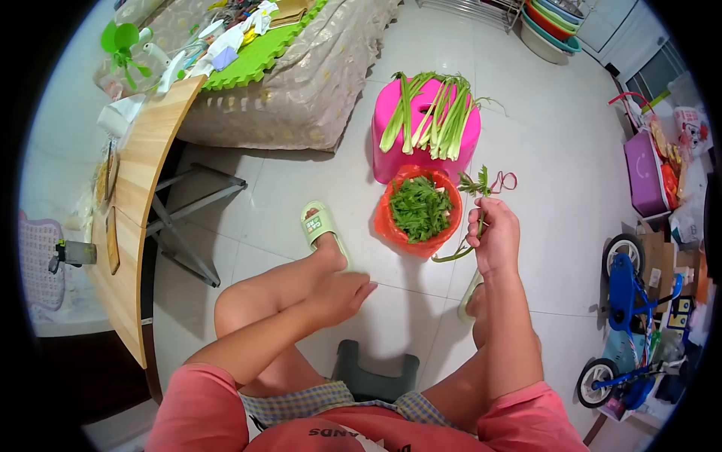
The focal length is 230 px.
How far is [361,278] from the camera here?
1.128ft

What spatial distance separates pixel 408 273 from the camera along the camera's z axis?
771mm

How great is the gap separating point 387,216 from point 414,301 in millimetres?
336

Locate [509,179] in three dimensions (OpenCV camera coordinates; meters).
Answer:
(0.537, -0.181, 0.778)

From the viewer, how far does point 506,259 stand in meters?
0.242

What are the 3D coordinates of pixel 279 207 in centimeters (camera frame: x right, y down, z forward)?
(-35.6, -7.2, 83.9)

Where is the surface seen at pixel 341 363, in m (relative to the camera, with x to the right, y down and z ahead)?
(-0.097, 0.429, 0.631)

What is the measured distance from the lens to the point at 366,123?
0.836m

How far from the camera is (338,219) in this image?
79.6 centimetres

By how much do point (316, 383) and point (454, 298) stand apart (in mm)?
535

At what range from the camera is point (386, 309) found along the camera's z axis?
778 mm

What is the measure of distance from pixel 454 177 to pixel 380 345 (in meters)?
0.617

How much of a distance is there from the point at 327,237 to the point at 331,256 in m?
0.065

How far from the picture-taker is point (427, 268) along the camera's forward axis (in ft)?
2.507

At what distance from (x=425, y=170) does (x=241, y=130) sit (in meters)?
0.629

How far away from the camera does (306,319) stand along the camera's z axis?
0.293 m

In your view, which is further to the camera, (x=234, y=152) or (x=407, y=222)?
(x=234, y=152)

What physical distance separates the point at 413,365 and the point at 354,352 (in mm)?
211

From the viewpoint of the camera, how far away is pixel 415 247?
605mm
